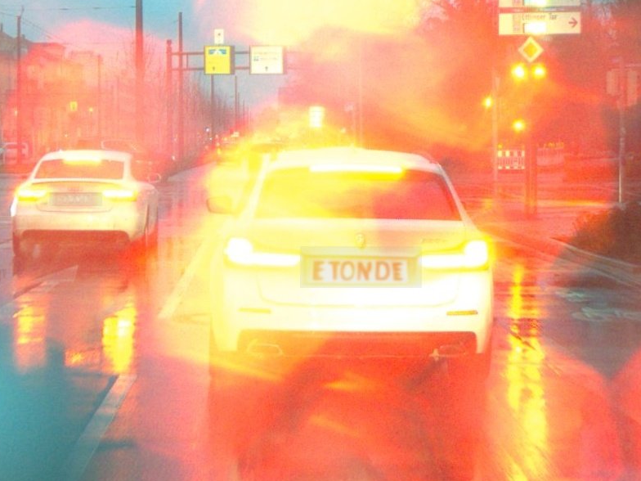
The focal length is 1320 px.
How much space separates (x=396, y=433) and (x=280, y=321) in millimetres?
896

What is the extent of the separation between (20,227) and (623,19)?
15682 mm

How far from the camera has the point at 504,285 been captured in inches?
304

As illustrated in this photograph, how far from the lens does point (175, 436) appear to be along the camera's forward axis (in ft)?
24.6

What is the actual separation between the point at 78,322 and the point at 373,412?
1031 centimetres

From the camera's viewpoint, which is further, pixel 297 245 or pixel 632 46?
pixel 632 46

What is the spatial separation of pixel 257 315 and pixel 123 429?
96cm

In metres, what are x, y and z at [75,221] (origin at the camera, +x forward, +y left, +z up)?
(17.19, 3.19, 0.24)

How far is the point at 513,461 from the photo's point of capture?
24.7 ft

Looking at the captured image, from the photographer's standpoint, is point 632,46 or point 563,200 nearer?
point 563,200

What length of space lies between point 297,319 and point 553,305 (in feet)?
4.88

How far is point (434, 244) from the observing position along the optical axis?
25.1ft

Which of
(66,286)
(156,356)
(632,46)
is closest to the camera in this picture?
(156,356)

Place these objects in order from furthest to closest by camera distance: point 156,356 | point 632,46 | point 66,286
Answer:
point 632,46, point 66,286, point 156,356

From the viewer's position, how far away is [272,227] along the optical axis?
25.0ft

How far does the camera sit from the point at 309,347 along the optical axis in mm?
7597

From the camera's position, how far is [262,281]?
763cm

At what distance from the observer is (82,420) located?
7.38m

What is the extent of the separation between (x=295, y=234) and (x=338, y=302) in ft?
1.46

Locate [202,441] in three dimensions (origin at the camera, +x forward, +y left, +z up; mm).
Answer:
(7452, 662, -1063)

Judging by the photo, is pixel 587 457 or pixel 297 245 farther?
pixel 587 457

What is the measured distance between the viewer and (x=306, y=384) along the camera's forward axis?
7.56 meters

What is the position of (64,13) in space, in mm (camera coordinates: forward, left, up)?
(59847, 11720, 9868)
